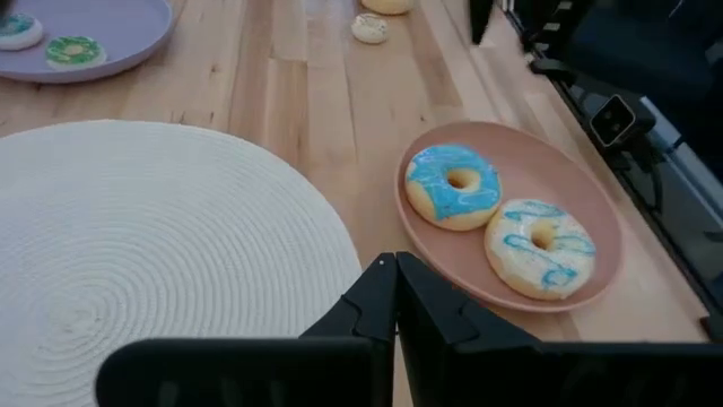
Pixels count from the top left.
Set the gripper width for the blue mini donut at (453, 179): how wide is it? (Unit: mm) Looks like 78 millimetres.
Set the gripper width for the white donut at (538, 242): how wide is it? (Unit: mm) Looks like 78 millimetres.
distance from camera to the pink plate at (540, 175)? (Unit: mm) I'd estimate 358 millimetres.
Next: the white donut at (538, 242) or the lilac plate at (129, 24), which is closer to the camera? The white donut is nearer the lens.
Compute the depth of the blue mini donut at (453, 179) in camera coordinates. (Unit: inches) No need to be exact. I'd estimate 12 inches.
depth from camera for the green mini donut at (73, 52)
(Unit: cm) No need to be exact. I'd say 35 centimetres.
